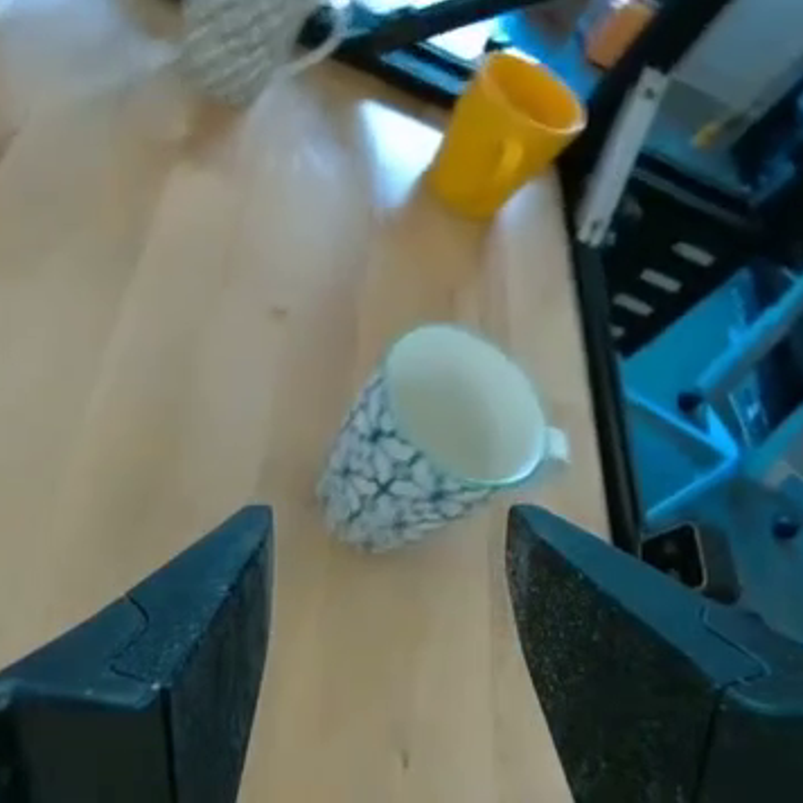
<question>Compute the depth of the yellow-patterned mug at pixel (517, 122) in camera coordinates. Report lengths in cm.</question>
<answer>51.0</answer>
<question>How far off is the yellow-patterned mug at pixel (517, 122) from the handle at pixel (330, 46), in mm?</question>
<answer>147</answer>
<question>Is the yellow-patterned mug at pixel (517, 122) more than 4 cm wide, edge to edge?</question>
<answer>Yep</answer>
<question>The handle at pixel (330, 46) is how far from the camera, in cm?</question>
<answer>52.9</answer>
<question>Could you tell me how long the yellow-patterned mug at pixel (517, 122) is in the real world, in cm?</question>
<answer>12.3</answer>
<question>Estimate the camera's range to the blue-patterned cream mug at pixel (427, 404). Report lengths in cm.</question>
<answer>34.1</answer>
